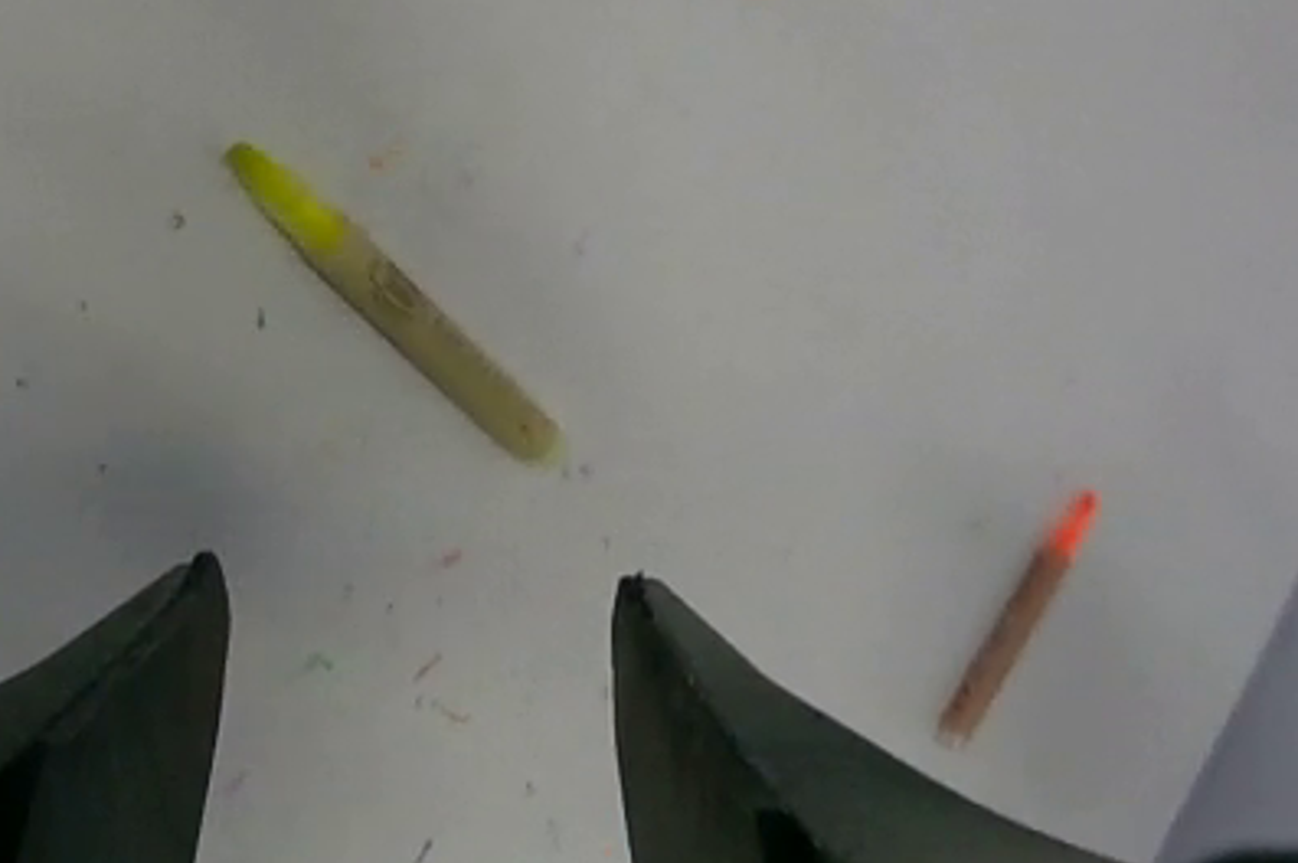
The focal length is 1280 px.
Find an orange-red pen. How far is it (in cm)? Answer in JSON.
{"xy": [1038, 586], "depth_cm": 45.8}
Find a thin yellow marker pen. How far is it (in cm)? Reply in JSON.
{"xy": [318, 227], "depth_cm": 24.9}
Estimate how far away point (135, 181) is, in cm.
22.6
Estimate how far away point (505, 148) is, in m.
0.272
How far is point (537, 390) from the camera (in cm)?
29.7
